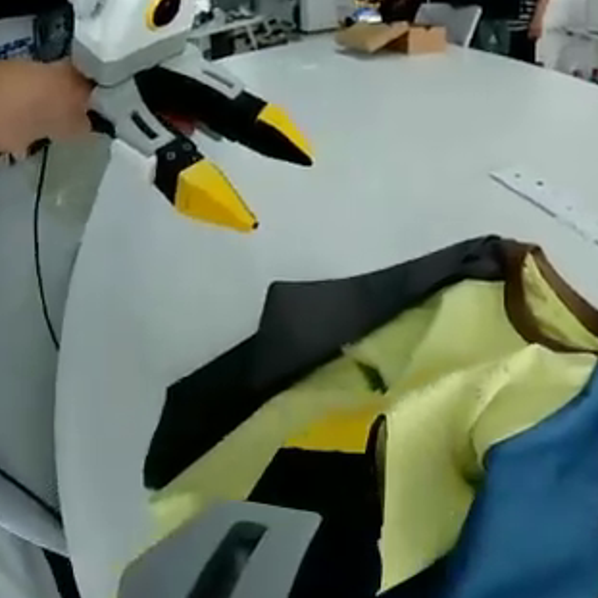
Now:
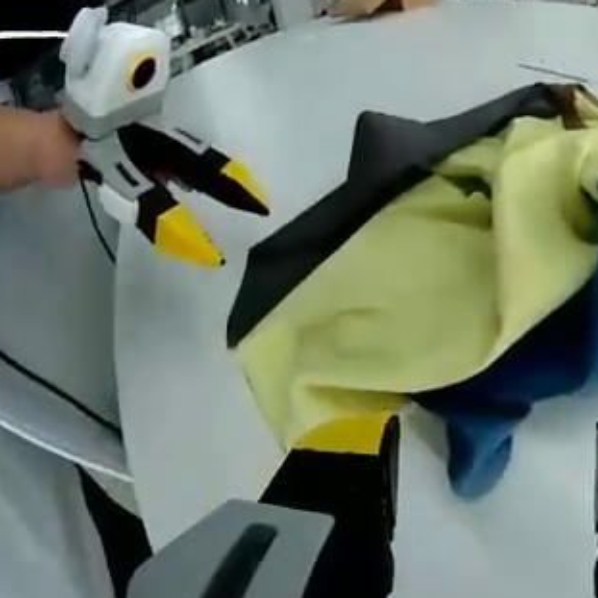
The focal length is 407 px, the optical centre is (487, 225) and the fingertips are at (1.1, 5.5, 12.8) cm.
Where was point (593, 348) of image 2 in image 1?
out of view
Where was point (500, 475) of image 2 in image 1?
out of view
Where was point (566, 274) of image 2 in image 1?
[423, 549]
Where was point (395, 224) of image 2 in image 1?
[291, 413]
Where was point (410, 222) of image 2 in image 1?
[306, 416]
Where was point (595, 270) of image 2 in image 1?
[451, 551]
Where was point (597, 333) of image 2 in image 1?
out of view
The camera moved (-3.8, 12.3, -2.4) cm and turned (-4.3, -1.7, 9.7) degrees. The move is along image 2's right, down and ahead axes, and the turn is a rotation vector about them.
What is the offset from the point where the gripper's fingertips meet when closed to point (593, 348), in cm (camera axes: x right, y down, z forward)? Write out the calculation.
Match in image 1: out of view, so can't triangulate
Depth by eye ~ 14.7 cm
Right of the camera ~ 4.0 cm
Down from the camera ~ 4.7 cm
Offset = (right, down, depth) - fingertips = (4.0, 4.7, 14.7) - (1.1, 5.5, 12.8) = (2.9, -0.8, 1.9) cm
Would closing now pinch that exact spot? no
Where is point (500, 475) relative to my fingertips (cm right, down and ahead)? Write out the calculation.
Match in image 1: out of view, so can't triangulate
Depth by eye ~ 13.6 cm
Right of the camera ~ 0.5 cm
Down from the camera ~ 9.7 cm
Offset = (right, down, depth) - fingertips = (0.5, 9.7, 13.6) - (1.1, 5.5, 12.8) = (-0.6, 4.2, 0.8) cm
Would closing now pinch that exact spot? no
